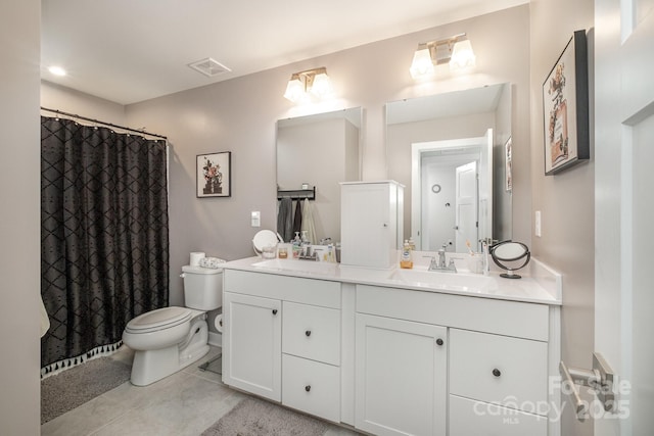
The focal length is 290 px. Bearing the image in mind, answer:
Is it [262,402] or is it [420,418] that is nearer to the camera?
[420,418]

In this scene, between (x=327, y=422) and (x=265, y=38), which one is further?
(x=265, y=38)

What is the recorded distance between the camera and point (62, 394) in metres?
1.93

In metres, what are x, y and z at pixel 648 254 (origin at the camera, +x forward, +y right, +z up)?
(0.40, 0.44, -0.05)

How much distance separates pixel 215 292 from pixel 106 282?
904mm

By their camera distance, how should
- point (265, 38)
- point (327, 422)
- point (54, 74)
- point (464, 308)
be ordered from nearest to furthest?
point (464, 308) < point (327, 422) < point (265, 38) < point (54, 74)

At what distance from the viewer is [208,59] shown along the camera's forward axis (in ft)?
7.34

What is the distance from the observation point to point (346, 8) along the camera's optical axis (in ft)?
5.56

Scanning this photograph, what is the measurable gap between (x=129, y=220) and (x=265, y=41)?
1.93 m

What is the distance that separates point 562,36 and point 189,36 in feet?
6.91

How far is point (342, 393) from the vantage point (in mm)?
1573

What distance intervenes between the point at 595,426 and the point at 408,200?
149cm

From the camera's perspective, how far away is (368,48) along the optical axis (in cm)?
202

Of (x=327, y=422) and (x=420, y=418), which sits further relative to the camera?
(x=327, y=422)

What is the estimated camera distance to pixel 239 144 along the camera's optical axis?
2.55m

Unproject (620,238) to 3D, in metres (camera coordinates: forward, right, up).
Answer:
(0.45, 0.46, -0.03)

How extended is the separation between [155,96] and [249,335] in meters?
2.59

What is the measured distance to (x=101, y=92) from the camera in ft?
9.17

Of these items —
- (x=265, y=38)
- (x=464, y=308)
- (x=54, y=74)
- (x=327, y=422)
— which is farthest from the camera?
(x=54, y=74)

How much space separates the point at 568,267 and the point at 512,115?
1012 millimetres

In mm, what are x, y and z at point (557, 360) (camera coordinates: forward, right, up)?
(1148, 923, -573)

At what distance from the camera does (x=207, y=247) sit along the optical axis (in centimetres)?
272

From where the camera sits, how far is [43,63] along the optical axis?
2.26m
